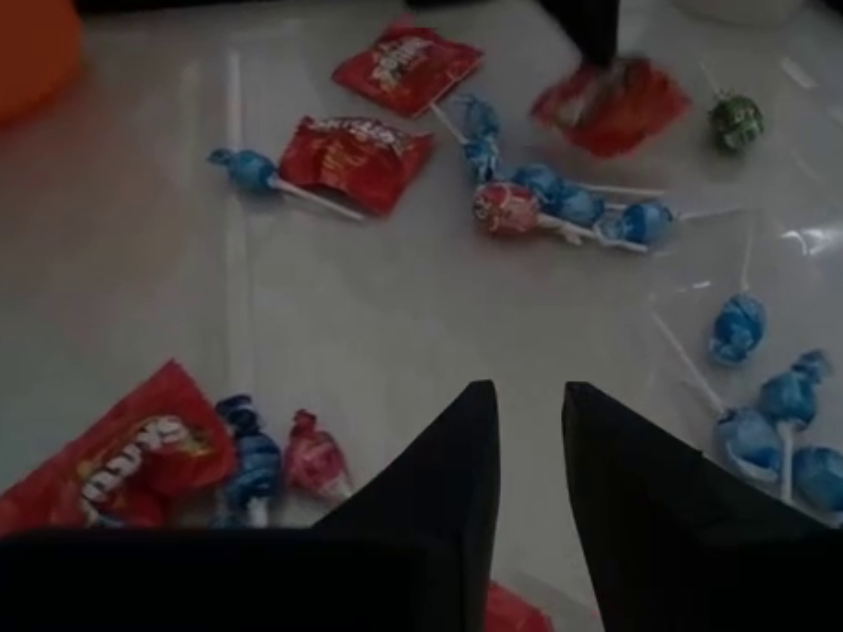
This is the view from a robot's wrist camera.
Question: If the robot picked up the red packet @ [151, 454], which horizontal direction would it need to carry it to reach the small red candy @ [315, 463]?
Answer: right

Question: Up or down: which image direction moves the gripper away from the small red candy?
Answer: up

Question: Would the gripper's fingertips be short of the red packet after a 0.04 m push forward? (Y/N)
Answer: Y

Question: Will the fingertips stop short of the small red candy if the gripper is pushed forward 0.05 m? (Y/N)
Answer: Y

